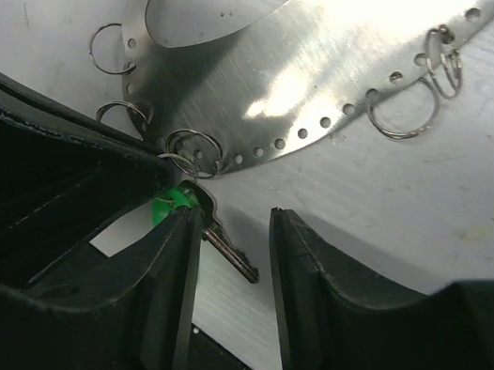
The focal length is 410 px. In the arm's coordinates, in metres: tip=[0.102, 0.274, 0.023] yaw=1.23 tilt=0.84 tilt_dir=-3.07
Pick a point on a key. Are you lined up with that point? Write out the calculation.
Key: pixel (216, 235)
Where the gripper would land if lowered straight down: (255, 203)
Error right in the picture ≈ -0.018 m
Error up in the picture ≈ -0.016 m
Picture right, in the arm's axes = (cos(yaw), sin(yaw)) = (cos(1.23), sin(1.23)) = (0.334, 0.942)
Picture up, in the arm's axes = (-sin(yaw), cos(yaw)) = (-0.942, 0.334)
Move = error right * picture right + error up * picture up = -0.018 * (0.334, 0.942) + (-0.016) * (-0.942, 0.334) = (0.009, -0.022) m
New position = tip + move = (0.102, 0.274) + (0.009, -0.022) = (0.111, 0.252) m
Distance to move = sqrt(0.009^2 + (-0.022)^2) = 0.024 m
Lined up (within 0.02 m)? 0.024 >= 0.02, so no
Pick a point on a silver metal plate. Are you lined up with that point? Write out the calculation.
Silver metal plate: pixel (263, 87)
Where the gripper would land if lowered straight down: (255, 203)
Error right in the picture ≈ 0.004 m
Error up in the picture ≈ 0.046 m
Picture right, in the arm's axes = (cos(yaw), sin(yaw)) = (cos(1.23), sin(1.23)) = (0.334, 0.942)
Picture up, in the arm's axes = (-sin(yaw), cos(yaw)) = (-0.942, 0.334)
Move = error right * picture right + error up * picture up = 0.004 * (0.334, 0.942) + 0.046 * (-0.942, 0.334) = (-0.042, 0.019) m
New position = tip + move = (0.102, 0.274) + (-0.042, 0.019) = (0.060, 0.293) m
Distance to move = sqrt((-0.042)^2 + 0.019^2) = 0.046 m
Lined up (within 0.02 m)? 0.046 >= 0.02, so no
